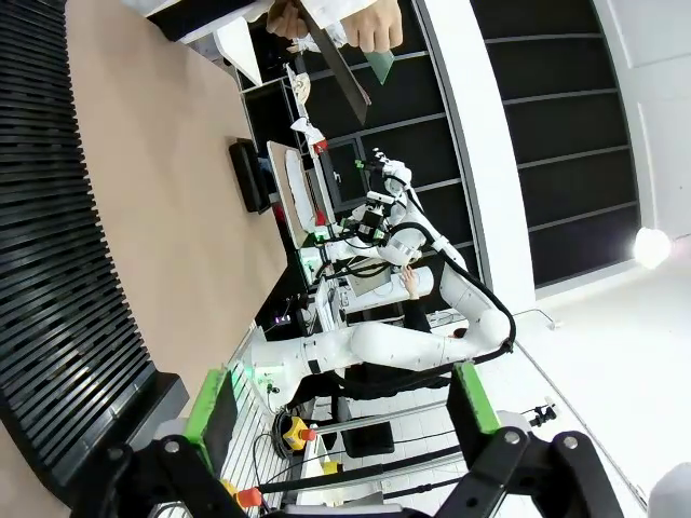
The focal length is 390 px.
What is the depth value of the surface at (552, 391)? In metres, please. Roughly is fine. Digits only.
3.44
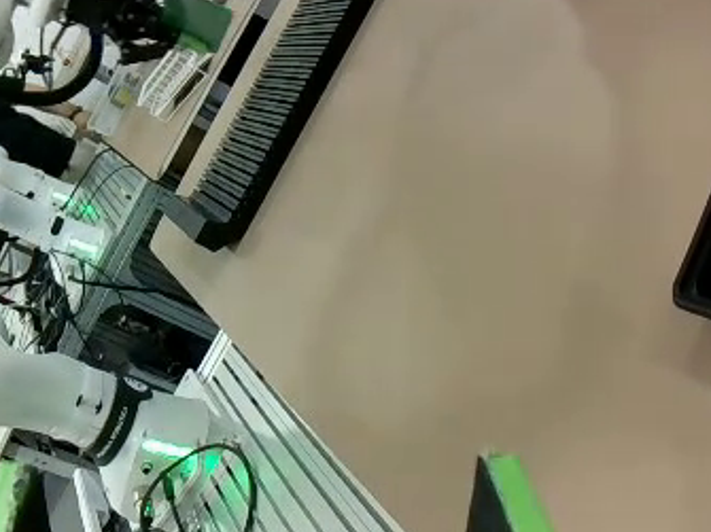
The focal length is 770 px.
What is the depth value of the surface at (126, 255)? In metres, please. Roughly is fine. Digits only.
2.01
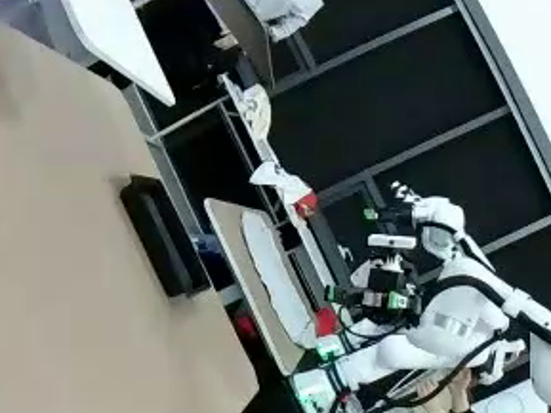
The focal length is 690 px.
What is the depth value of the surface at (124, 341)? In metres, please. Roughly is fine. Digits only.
0.73
